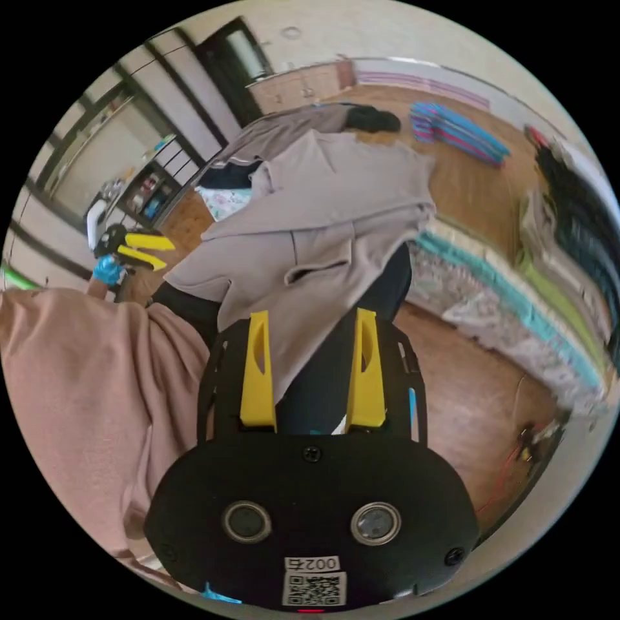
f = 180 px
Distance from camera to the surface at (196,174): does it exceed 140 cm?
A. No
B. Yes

B.

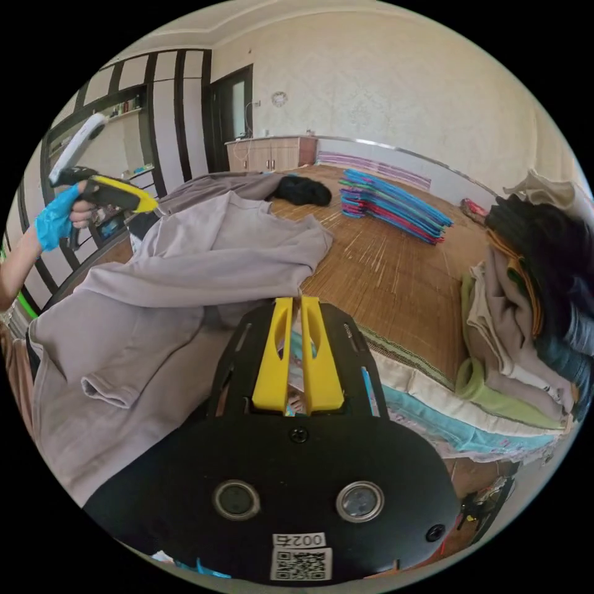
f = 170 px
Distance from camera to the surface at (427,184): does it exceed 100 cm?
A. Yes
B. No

A.

